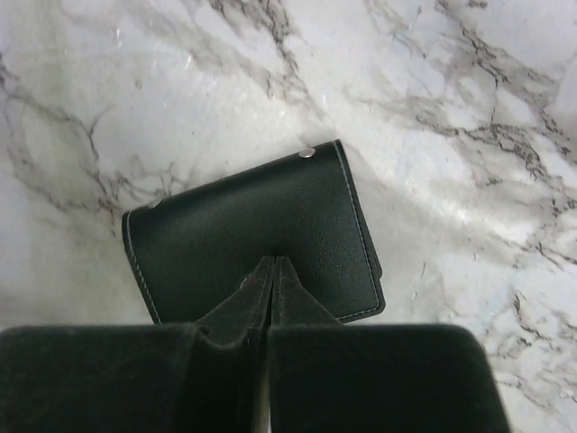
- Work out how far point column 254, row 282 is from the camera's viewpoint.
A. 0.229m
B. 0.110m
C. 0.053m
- B
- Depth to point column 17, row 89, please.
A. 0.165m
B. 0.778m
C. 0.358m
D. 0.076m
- A
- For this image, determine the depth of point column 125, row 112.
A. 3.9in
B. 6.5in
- B
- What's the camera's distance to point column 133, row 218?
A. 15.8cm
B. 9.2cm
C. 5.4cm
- A
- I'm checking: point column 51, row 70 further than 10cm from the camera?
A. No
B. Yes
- B
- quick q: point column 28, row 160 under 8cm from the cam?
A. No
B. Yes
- A
